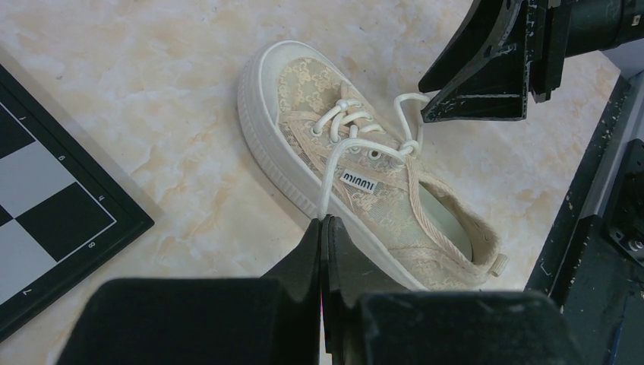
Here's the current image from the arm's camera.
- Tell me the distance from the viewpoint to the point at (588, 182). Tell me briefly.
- Approximately 42 cm.
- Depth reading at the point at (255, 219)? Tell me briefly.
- Somewhere near 25 cm.
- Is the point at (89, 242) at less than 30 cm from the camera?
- yes
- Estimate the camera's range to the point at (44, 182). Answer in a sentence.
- The point at (44, 182) sits about 20 cm away.
